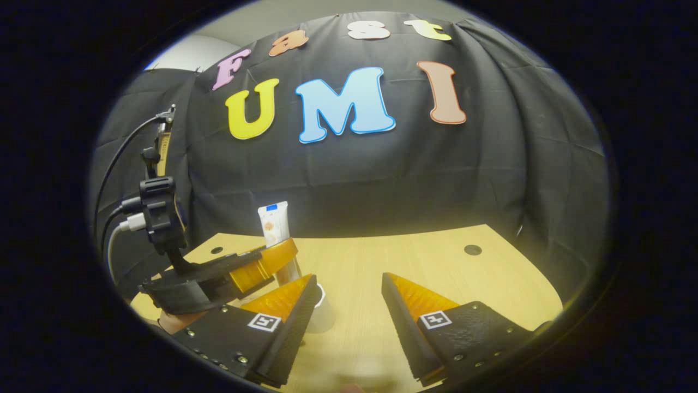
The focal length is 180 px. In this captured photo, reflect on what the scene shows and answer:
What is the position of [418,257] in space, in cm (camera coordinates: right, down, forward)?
(16.4, 15.3, 37.3)

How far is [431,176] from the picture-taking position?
21.64 inches

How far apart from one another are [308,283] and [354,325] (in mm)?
180

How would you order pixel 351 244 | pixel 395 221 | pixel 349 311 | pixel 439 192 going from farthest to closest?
pixel 395 221 → pixel 439 192 → pixel 351 244 → pixel 349 311

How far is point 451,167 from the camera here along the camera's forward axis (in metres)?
0.527

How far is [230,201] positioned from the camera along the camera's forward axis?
28.77 inches

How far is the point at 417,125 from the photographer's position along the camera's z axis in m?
0.502

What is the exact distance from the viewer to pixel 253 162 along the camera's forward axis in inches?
25.97

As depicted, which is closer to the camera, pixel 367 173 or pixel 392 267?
pixel 392 267

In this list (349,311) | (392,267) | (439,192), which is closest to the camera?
(349,311)

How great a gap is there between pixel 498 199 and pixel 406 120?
20.08 inches

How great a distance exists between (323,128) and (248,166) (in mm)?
383

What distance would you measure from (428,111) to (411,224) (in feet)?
1.529

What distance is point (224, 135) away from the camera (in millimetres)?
643

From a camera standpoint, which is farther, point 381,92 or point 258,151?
point 258,151

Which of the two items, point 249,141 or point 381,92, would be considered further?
point 249,141

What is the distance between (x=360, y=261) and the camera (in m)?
0.399

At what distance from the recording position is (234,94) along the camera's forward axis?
1.886ft

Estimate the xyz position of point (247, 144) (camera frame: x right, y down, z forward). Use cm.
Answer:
(-45.5, -28.7, 64.1)

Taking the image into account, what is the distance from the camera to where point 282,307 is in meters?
0.086

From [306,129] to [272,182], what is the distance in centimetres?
27.9

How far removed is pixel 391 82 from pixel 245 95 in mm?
663

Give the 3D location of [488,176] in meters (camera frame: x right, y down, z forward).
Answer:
(0.529, -0.107, 0.503)
